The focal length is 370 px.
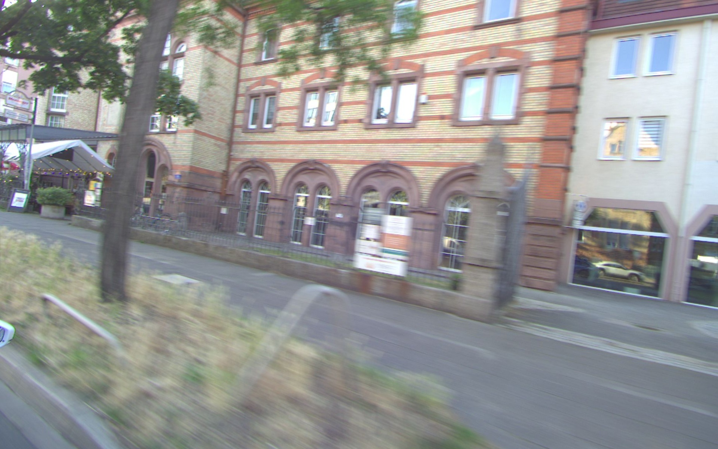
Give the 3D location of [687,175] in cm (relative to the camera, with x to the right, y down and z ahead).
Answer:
(1159, -201, 1307)

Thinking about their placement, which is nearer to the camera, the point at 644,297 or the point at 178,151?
the point at 644,297

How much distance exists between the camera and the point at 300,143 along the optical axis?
15.9 metres

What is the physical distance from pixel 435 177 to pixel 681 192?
886cm

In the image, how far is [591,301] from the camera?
9.99 meters

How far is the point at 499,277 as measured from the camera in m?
6.20

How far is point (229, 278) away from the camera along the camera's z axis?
7.11 metres

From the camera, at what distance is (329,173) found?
1504 centimetres

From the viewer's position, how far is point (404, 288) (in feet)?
21.7

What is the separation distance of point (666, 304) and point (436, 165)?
8.62 m

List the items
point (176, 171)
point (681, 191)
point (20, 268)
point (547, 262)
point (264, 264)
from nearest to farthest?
point (20, 268), point (264, 264), point (547, 262), point (681, 191), point (176, 171)

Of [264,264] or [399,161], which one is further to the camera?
[399,161]

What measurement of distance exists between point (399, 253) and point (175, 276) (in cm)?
407

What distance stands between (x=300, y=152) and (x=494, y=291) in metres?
11.7

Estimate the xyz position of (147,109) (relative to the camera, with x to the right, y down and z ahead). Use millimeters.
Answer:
(-2477, -1399, 4282)

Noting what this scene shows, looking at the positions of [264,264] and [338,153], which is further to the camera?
[338,153]

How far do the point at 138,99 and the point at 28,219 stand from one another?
1417 cm

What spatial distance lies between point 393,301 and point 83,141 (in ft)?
77.2

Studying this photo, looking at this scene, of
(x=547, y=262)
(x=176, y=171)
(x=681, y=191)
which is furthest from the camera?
(x=176, y=171)

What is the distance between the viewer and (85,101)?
2504 centimetres

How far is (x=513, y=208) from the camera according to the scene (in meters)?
6.80

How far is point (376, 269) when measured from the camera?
6.95m

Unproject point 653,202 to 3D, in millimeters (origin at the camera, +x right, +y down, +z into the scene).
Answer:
(10731, -1139, 13529)
